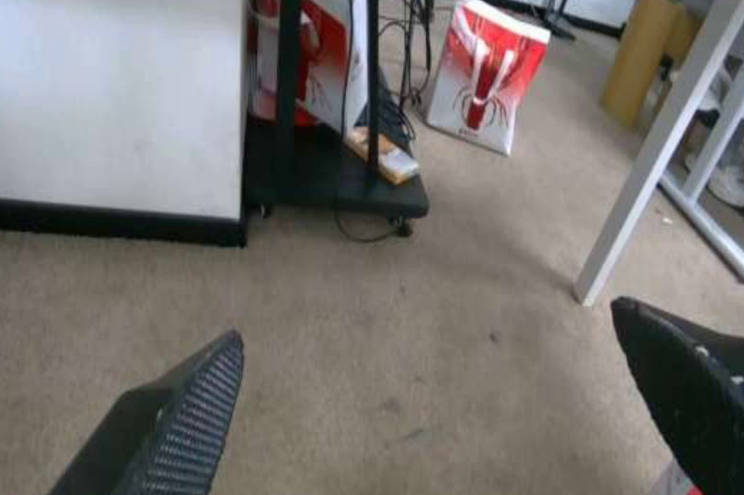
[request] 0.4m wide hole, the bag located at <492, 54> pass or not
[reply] yes
